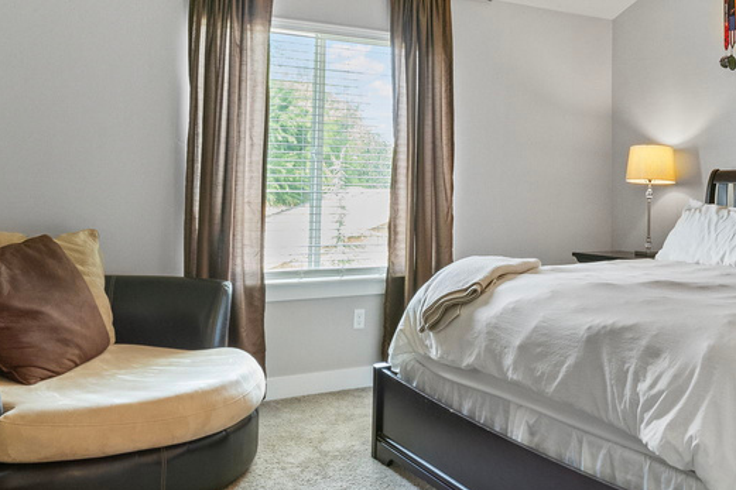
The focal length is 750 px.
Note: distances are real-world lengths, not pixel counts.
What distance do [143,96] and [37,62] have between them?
471 mm

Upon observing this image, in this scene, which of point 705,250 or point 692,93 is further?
point 692,93

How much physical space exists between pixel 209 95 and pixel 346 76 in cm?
85

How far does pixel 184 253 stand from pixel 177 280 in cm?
40

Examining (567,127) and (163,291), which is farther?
(567,127)

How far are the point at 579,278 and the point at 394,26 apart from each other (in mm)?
2291

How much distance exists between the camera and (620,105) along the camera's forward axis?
5.06 m

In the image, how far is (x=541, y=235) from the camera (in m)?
4.97

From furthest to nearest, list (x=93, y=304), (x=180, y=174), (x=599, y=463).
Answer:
1. (x=180, y=174)
2. (x=93, y=304)
3. (x=599, y=463)

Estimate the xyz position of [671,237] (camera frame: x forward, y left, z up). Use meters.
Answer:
(3.74, -1.61, 0.03)

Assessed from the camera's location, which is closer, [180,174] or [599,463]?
[599,463]

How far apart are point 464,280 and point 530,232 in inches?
89.9

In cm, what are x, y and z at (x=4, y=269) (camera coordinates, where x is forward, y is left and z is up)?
(322, 138, -8)

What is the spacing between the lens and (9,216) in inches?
150

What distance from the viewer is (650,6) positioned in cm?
473

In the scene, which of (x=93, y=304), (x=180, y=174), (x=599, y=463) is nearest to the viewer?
(x=599, y=463)

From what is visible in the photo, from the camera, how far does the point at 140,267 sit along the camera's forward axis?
4.06 meters

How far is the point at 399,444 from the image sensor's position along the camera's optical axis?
306 centimetres

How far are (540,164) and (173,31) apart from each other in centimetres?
240

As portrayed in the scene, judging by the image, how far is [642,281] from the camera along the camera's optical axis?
2.66 metres

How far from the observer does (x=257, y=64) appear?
4.11 meters

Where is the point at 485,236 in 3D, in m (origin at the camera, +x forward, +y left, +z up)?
(4.79, -0.77, 0.06)

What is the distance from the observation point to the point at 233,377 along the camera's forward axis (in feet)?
9.74
